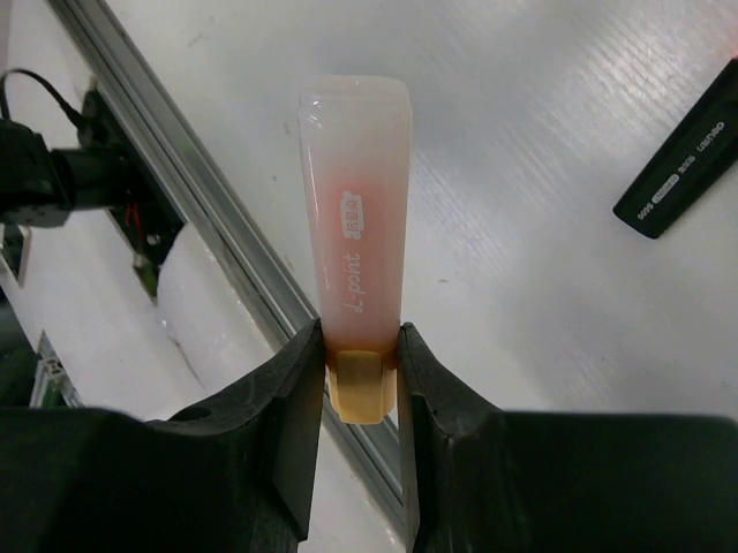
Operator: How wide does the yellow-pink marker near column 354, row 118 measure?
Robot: About 0.022 meters, judging by the image.
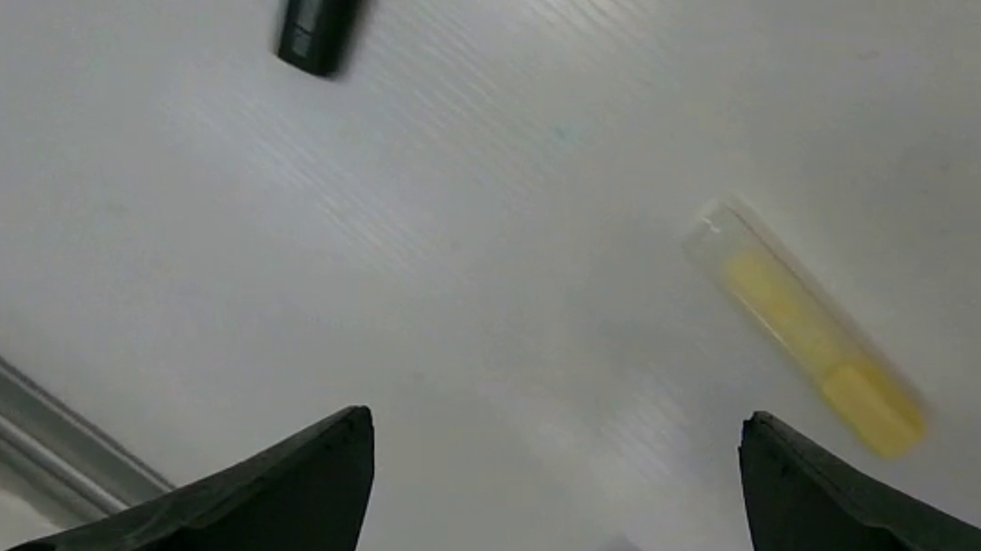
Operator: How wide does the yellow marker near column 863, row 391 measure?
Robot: About 0.020 meters, judging by the image.
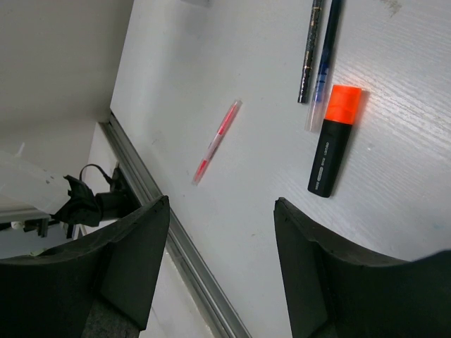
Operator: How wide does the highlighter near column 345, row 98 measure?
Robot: About 0.024 meters, judging by the image.
